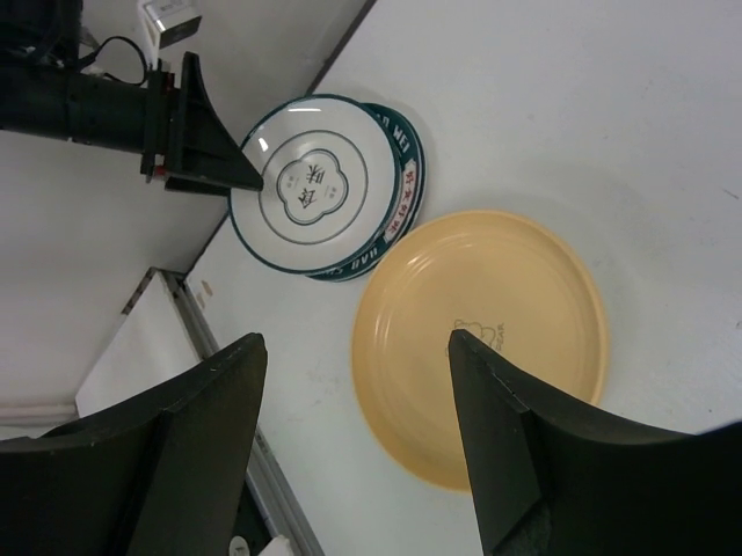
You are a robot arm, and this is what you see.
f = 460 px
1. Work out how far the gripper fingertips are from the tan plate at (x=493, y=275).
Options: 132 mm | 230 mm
230 mm
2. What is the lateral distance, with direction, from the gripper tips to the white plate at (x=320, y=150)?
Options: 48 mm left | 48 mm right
48 mm left
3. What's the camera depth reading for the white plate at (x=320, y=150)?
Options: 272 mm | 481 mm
481 mm
